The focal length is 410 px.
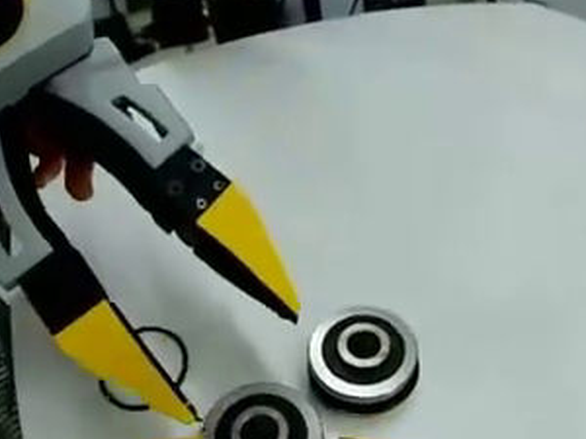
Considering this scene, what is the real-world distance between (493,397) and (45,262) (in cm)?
17.1

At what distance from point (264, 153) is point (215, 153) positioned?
0.126 ft

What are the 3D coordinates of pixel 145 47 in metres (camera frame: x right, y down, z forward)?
(-1.392, -1.671, 3.547)

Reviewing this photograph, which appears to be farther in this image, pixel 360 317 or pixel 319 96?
pixel 319 96

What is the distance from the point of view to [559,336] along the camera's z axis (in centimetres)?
15.8

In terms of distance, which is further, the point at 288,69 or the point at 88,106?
the point at 288,69

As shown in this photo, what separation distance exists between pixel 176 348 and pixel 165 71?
1.415 feet

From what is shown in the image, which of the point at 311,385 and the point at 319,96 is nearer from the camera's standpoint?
the point at 311,385

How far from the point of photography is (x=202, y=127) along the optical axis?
1.138 feet

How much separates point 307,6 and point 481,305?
738mm

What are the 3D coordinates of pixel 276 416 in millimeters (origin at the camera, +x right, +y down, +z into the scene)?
(-5, 66, 128)

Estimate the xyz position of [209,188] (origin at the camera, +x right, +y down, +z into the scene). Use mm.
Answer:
(-28, -11, 138)

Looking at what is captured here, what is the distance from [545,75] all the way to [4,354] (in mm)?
864

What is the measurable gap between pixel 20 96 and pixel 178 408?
12.1cm

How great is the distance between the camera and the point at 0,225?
117mm

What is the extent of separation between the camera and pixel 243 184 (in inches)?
10.63

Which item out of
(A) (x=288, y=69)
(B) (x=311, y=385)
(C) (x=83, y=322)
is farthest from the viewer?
(A) (x=288, y=69)

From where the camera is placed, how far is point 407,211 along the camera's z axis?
235mm

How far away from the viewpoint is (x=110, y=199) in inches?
10.73

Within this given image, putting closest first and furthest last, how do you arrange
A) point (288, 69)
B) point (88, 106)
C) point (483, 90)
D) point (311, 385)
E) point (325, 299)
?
point (88, 106) → point (311, 385) → point (325, 299) → point (483, 90) → point (288, 69)

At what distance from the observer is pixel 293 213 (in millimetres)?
241

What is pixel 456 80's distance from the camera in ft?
1.296

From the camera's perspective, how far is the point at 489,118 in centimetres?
32.4
